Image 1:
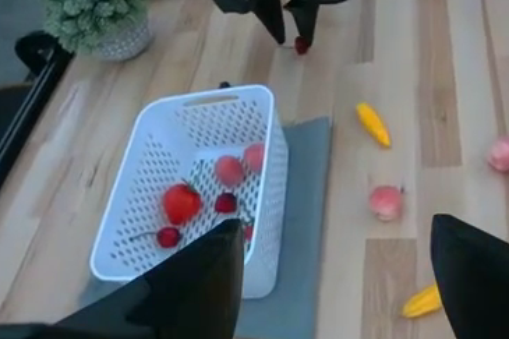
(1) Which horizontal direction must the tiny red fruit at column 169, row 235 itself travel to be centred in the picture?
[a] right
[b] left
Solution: [a]
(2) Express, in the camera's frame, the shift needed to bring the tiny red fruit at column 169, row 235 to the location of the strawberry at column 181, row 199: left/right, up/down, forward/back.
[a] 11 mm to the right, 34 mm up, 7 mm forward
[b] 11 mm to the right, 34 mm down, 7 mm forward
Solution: [a]
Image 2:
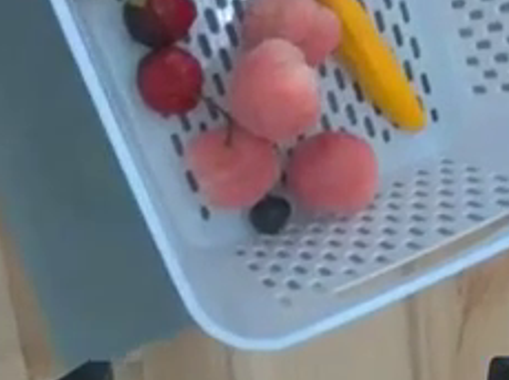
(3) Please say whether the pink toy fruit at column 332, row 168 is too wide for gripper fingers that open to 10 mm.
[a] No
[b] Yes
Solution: [b]
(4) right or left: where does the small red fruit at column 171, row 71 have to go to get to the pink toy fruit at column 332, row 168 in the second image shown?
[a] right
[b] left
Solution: [a]
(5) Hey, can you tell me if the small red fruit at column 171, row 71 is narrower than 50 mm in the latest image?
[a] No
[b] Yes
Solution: [b]
